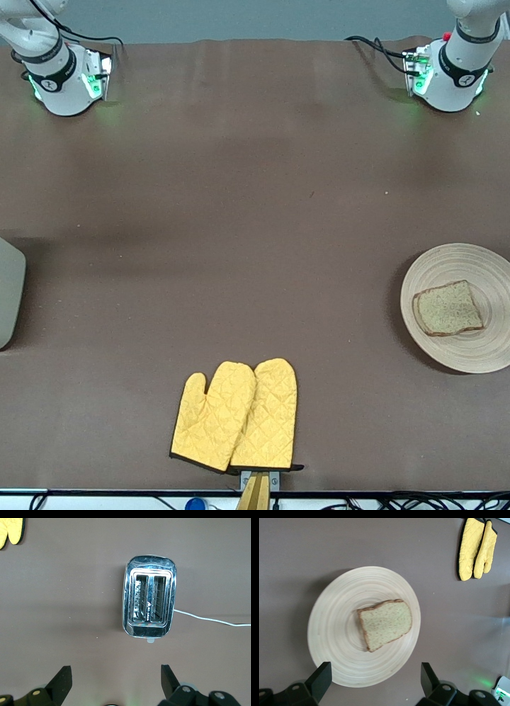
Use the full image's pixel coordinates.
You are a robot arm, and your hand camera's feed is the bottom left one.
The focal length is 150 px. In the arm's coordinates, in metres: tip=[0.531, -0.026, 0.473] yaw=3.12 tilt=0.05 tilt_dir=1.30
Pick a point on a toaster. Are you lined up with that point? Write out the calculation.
Toaster: at (149, 601)
Going straight down, the gripper lands at: (123, 616)
Gap right in the picture ≈ 0.080 m
Gap up in the picture ≈ 0.046 m
Picture right, in the arm's axes = (cos(yaw), sin(yaw)) = (cos(3.12), sin(3.12)) = (-1.000, 0.022)
Picture up, in the arm's axes = (-sin(yaw), cos(yaw)) = (-0.022, -1.000)
Move = gap right × picture right + gap up × picture up = 0.080 × (-1.000, 0.022) + 0.046 × (-0.022, -1.000) = (-0.081, -0.044) m
New position = tip + move = (0.531, -0.026) + (-0.081, -0.044) = (0.450, -0.070) m
Length of the move = √((-0.081)² + (-0.044)²) = 0.092 m
Lined up (within 0.02 m)? 0.092 ≥ 0.02, so no
